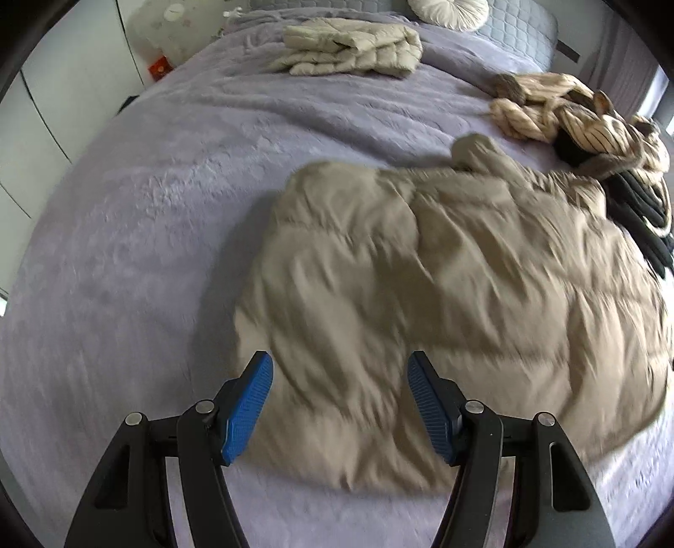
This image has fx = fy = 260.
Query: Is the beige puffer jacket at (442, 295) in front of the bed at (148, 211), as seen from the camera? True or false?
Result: true
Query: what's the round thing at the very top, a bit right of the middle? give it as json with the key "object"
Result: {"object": "round pleated cream cushion"}
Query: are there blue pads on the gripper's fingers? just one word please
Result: yes
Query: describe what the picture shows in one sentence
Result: a two-fingered robot gripper with blue pads is held over a beige puffer garment spread out on a bed with a greyish-purple cover, with more clothes lying nearby.
